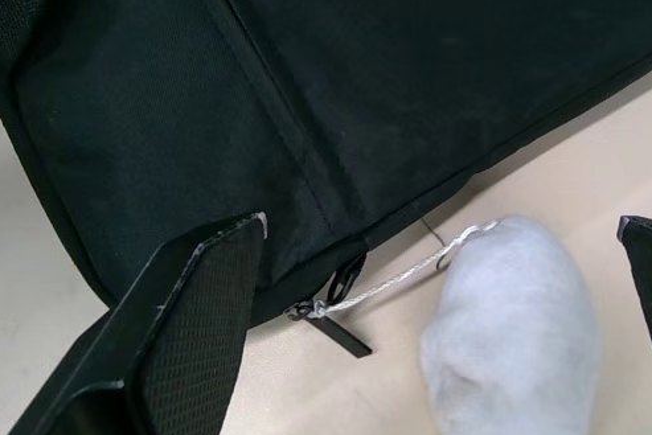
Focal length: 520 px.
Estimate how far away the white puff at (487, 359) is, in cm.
16.8
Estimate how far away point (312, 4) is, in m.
0.199
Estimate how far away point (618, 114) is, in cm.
25.1
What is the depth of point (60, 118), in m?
0.181
